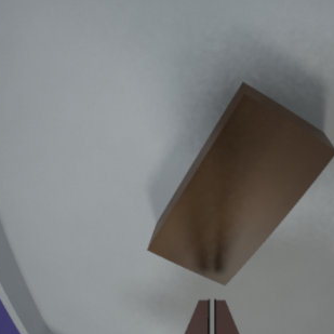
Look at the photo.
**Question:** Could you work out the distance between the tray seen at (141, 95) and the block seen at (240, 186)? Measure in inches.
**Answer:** Roughly 1.7 in in a straight line.

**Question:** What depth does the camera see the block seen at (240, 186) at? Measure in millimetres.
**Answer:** Looks like 95 mm.

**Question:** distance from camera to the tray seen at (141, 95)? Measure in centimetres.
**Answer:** Estimated at 10.5 cm.

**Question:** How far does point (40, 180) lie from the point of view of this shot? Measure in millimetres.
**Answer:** 128 mm from the camera.

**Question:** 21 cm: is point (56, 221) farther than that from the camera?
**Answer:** No.

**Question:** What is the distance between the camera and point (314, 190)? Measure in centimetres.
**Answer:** It's 10.8 cm away.

